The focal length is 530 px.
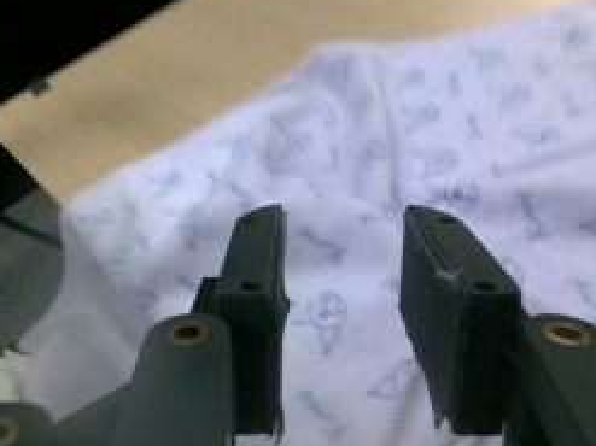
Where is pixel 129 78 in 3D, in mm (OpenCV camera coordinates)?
(-189, -162, 582)

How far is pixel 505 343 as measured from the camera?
2.92 inches

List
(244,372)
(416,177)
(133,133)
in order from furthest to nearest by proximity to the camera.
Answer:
(133,133)
(416,177)
(244,372)

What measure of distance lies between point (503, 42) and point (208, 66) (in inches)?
11.36

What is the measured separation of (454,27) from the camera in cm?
46.1

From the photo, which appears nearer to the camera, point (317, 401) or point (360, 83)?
point (317, 401)

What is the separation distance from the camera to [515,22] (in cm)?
43.3

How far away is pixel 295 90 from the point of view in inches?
16.92

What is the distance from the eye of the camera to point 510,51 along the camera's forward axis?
408mm

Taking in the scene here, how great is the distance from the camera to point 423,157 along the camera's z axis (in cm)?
34.4

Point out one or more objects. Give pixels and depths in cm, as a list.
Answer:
- cloth [573, 145]: 31.7 cm

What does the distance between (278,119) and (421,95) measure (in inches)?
4.32

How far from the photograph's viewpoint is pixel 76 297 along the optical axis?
35.9 cm

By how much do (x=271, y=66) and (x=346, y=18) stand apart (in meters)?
0.10

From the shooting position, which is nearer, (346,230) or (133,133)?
(346,230)

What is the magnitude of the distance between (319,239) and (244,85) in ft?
0.80

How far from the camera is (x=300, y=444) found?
0.777 ft

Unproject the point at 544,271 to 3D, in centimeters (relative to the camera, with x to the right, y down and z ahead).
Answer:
(12.2, 2.4, 26.0)
